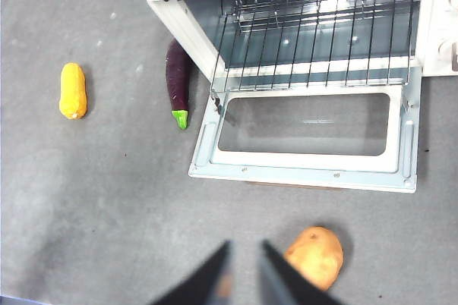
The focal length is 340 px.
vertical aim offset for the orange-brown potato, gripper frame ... down: 14.1 cm
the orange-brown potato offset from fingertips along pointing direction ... 20.9 cm
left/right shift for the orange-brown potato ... right: 7.3 cm
